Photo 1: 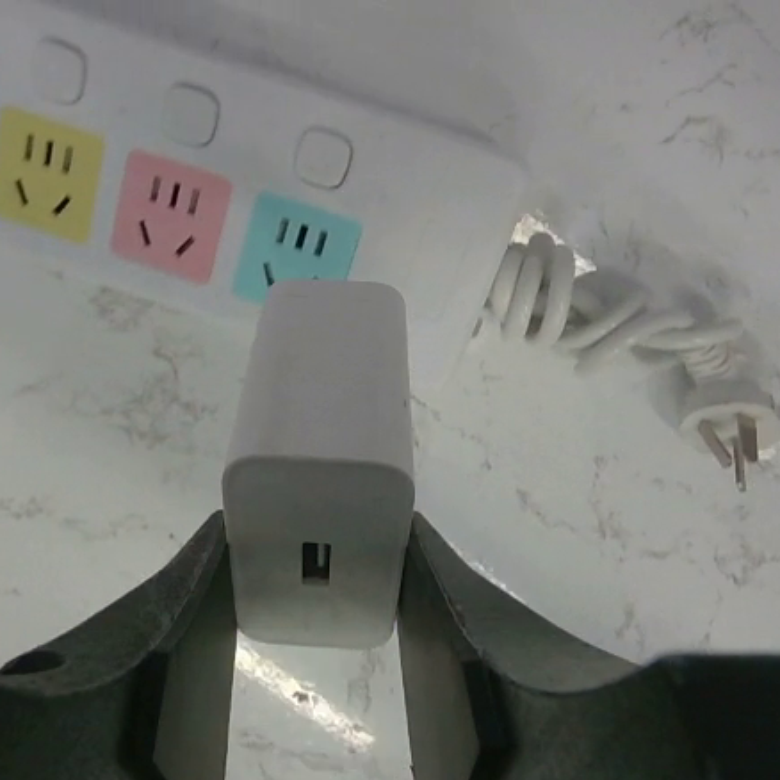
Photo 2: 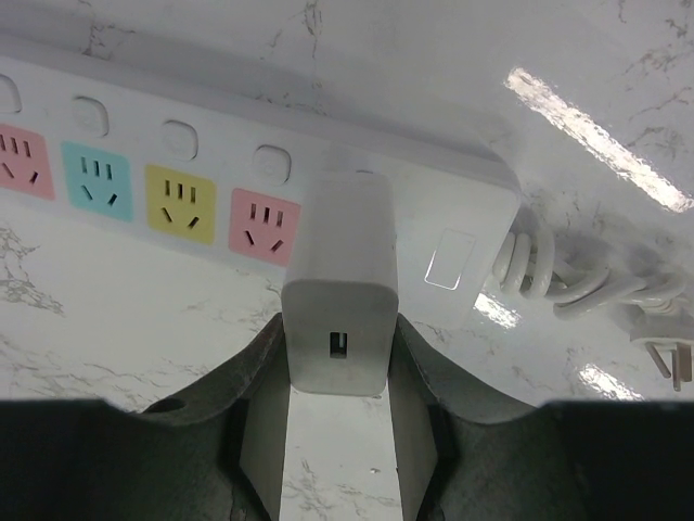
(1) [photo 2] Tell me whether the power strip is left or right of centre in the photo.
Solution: right
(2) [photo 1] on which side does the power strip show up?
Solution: left
